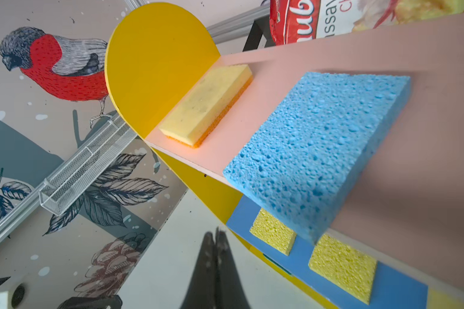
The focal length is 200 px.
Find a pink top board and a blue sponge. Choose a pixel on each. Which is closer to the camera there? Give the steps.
Pink top board: pixel (423, 209), depth ≈ 9.7 cm
Blue sponge: pixel (297, 168), depth ≈ 13.0 cm
Compare the depths: 9.7 < 13.0
Closer: pink top board
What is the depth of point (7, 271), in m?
0.515
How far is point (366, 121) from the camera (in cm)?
12.7
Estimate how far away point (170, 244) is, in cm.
66.1
